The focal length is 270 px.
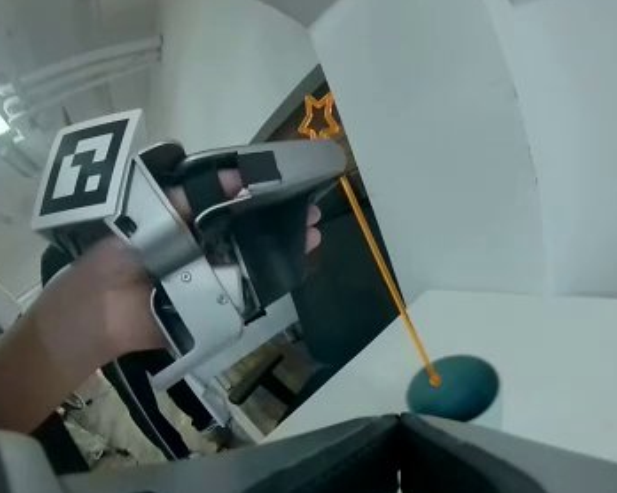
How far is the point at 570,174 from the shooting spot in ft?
0.964

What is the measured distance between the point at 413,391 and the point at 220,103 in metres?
1.478

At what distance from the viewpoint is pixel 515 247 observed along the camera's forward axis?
37.5 cm

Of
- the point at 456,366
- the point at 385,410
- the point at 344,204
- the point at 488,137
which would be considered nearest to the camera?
the point at 456,366

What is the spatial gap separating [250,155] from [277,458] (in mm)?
148

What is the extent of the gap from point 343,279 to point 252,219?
71.3 centimetres

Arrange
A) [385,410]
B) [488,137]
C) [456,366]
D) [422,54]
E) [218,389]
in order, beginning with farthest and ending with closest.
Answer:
[218,389]
[422,54]
[488,137]
[385,410]
[456,366]

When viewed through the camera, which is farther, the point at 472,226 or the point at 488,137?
the point at 472,226

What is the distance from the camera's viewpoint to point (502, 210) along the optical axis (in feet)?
1.233

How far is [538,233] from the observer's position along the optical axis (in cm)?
33.2

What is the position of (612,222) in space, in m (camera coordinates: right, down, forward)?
(0.469, -0.061, 0.254)

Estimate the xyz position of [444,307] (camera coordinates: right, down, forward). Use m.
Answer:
(0.264, 0.120, 0.476)

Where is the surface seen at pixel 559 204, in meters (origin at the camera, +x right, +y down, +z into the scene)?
(0.398, -0.086, 0.317)

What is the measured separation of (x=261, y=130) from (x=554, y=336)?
1.167 metres

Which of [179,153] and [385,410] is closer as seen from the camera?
[179,153]

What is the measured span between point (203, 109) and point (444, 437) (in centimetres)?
181.4

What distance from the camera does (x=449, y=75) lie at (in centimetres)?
37.5

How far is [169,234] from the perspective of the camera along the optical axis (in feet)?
0.450

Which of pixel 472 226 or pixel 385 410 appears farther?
pixel 472 226

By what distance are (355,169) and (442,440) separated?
0.828m

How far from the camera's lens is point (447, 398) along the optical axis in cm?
19.1

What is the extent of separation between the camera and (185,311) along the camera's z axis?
5.68 inches

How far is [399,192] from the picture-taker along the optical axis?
56.2 centimetres
